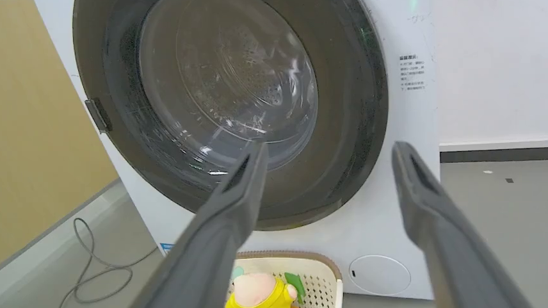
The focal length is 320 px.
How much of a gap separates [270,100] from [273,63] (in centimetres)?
6.3

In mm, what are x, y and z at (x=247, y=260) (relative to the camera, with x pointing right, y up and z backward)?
(-50, -209, -644)

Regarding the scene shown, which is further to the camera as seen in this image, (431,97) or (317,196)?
(317,196)

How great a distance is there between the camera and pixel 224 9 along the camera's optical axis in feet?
1.494

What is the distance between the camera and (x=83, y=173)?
121.1 centimetres

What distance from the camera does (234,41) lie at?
0.488 m

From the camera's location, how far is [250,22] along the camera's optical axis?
452 mm

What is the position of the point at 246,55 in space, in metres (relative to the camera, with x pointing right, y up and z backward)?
(-0.042, 0.154, -0.494)

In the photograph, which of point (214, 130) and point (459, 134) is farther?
point (459, 134)

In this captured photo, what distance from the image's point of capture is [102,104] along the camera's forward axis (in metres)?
0.558

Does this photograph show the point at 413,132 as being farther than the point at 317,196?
No

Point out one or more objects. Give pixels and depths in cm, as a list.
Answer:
- door (229,77): 52.9 cm

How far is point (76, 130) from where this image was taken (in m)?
1.181

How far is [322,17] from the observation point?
0.355 m

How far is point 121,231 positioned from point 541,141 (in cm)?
135.3

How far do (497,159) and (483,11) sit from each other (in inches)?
17.66

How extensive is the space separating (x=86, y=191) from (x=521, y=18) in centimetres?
146.6

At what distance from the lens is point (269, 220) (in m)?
0.559
